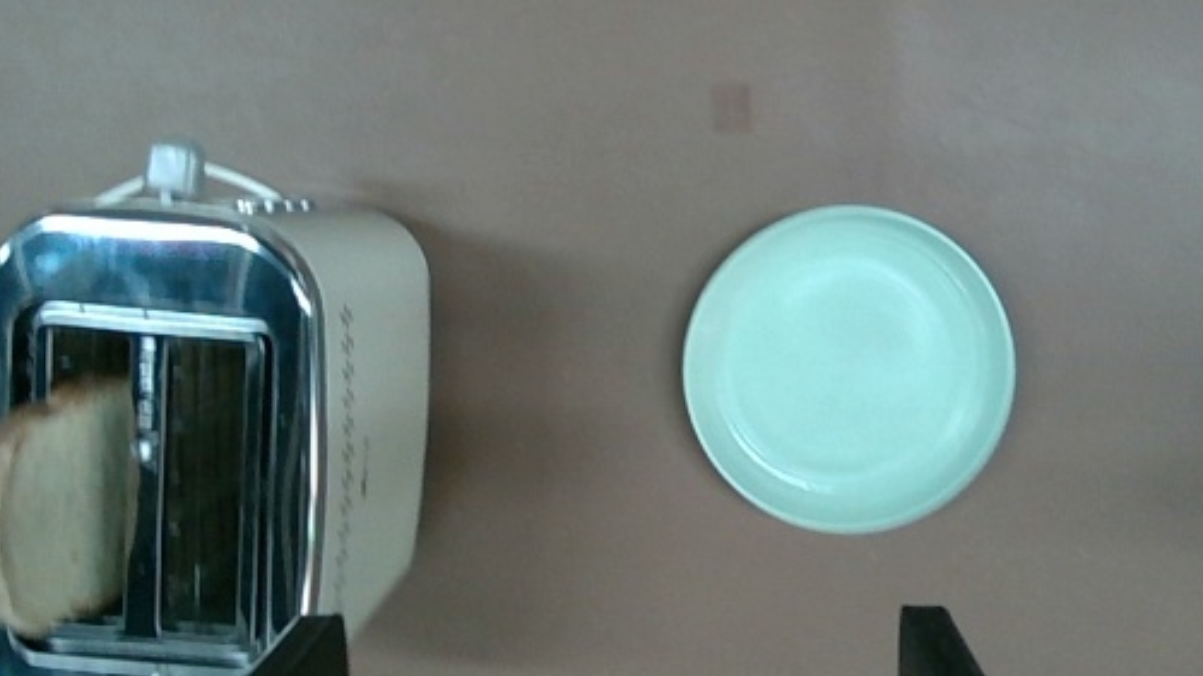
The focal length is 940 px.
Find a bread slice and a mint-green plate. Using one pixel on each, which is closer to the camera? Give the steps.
Bread slice: pixel (46, 499), depth ≈ 39.3 cm
Mint-green plate: pixel (850, 340), depth ≈ 57.7 cm
Comparison: 39.3 < 57.7
Closer: bread slice
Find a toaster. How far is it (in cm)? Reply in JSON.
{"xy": [261, 316], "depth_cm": 40.4}
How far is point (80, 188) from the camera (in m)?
0.581
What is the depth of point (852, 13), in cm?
56.6
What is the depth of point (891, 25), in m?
0.566
